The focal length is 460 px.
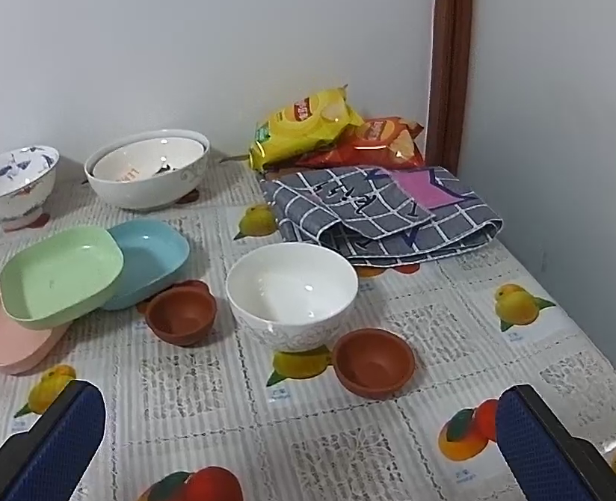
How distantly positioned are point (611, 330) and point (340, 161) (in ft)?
1.571

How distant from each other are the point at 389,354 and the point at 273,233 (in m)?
0.255

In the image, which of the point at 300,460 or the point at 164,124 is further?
the point at 164,124

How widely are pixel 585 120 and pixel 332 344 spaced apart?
449 mm

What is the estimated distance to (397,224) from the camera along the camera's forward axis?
1.845 ft

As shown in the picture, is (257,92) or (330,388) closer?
(330,388)

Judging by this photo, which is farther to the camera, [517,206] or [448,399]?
[517,206]

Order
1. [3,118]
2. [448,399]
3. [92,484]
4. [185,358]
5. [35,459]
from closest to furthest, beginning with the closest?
[35,459] → [92,484] → [448,399] → [185,358] → [3,118]

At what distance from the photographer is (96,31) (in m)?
0.630

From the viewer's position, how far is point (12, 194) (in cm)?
55.6

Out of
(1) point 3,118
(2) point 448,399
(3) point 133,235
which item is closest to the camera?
(2) point 448,399

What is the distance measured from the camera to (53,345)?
16.34 inches

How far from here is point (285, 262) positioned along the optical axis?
1.564 feet

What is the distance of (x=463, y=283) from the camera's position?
513 mm

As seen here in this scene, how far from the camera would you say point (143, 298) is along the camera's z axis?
480 millimetres

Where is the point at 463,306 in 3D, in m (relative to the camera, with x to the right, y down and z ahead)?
(0.170, 0.061, 0.483)

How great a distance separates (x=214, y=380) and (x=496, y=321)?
298mm

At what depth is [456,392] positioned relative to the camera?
390 millimetres

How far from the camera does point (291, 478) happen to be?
0.327 m

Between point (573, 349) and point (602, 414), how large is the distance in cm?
8.5

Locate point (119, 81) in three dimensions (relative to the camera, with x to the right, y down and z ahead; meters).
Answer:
(-0.312, -0.282, 0.688)

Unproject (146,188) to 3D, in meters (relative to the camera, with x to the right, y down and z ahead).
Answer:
(-0.220, -0.085, 0.600)

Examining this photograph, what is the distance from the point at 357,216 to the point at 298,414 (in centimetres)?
28.0
